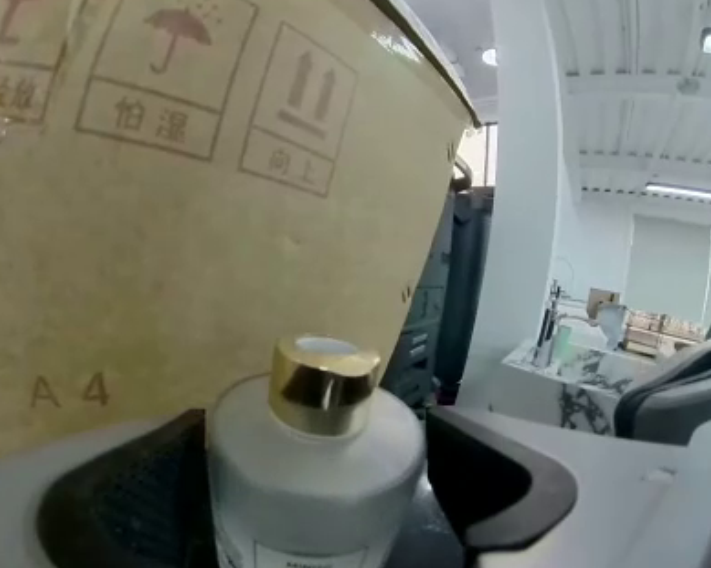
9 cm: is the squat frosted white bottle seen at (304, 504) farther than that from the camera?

no

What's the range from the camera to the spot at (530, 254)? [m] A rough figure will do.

0.95

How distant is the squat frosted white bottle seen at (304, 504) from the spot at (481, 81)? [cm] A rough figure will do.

568

